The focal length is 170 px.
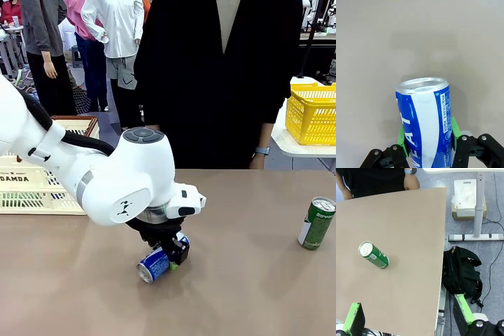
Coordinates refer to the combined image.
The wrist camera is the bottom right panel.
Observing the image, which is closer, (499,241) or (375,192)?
(375,192)

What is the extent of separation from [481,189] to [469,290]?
2.194 feet

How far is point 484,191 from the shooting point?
1705 mm

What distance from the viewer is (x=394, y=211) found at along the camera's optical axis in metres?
0.72

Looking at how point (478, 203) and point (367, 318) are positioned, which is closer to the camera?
point (367, 318)

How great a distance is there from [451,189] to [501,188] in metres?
0.58

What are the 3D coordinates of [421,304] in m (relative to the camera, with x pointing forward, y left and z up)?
(0.539, -0.005, -0.174)

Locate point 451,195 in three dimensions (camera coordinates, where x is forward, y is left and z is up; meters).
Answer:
(1.788, -0.352, 0.620)

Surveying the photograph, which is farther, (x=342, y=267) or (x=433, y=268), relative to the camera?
(x=342, y=267)

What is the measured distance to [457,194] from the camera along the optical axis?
1.56m

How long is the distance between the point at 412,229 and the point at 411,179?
0.35 meters

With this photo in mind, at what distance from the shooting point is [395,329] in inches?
20.62

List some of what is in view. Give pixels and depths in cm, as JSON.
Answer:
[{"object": "green can", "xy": [374, 255], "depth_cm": 52.1}, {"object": "black bag", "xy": [461, 273], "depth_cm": 106.6}]

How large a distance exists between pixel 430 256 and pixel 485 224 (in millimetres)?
1173

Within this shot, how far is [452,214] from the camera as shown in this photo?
5.557 feet

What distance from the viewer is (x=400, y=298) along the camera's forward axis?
1.855 feet

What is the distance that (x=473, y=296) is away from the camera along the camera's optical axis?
1272 millimetres

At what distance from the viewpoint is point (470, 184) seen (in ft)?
5.15
